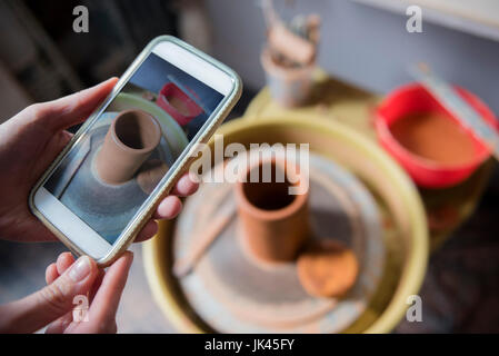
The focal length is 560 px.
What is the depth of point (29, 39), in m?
0.425
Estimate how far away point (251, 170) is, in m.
0.358
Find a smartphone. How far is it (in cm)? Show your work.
Pixel: (133, 149)
Edges: (62, 240), (207, 56)
Apparent size = sqrt((207 - 62)^2 + (240 - 56)^2) = 234 px
Physical size ≈ 13.2 cm
Depth = focal length * physical size / apparent size = 560 * 13.2 / 234 = 31.6 cm
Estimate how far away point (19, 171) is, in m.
0.331
